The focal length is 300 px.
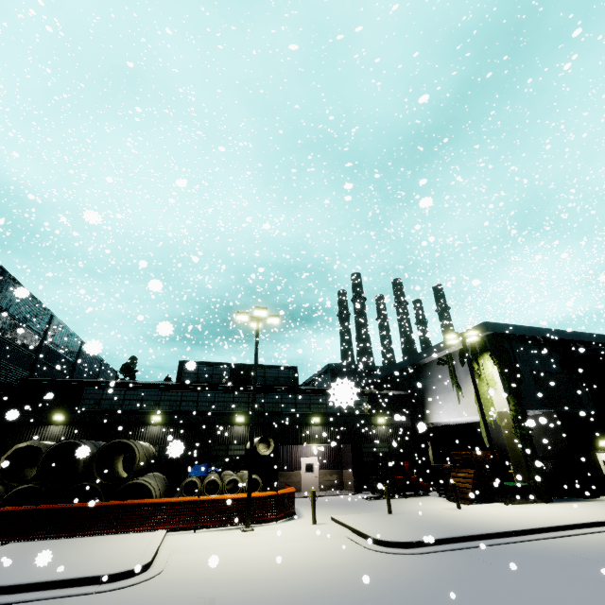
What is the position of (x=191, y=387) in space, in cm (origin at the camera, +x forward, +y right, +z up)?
(2336, -858, -653)

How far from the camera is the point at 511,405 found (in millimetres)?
19125

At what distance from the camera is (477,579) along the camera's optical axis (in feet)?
26.0

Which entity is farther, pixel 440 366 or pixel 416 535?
pixel 440 366

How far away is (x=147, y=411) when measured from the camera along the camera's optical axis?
21875 mm

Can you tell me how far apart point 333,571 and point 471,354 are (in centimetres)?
1890

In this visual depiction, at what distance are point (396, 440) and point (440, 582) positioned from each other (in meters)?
19.4

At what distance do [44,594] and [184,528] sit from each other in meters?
5.96

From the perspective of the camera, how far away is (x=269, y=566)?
9.08 meters

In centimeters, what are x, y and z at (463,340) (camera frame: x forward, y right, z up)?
(2062, 1099, -261)

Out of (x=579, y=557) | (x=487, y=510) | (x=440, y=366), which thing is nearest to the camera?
(x=579, y=557)

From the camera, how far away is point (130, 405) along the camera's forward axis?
2189cm

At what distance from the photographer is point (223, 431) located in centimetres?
2266

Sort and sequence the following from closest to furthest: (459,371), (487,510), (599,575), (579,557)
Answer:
(599,575) < (579,557) < (487,510) < (459,371)

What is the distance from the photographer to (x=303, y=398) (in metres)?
25.5

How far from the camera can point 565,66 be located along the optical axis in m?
7.16

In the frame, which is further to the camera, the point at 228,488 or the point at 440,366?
the point at 440,366

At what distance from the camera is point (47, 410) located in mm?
20312

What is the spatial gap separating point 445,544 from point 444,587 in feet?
12.2

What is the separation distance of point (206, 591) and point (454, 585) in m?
6.19

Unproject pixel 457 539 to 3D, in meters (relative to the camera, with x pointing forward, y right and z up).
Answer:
(10.73, 5.48, -8.40)

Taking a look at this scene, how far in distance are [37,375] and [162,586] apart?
2833cm

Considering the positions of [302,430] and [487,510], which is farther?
[302,430]
